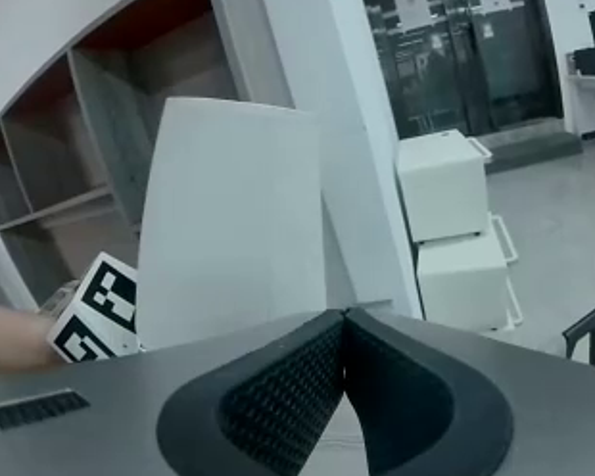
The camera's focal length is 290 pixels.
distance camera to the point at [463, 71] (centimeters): 223
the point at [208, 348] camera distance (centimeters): 9
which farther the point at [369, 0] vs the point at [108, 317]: point at [369, 0]
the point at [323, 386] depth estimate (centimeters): 11
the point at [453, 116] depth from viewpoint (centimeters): 248
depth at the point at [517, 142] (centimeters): 233
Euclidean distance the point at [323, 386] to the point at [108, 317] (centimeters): 22
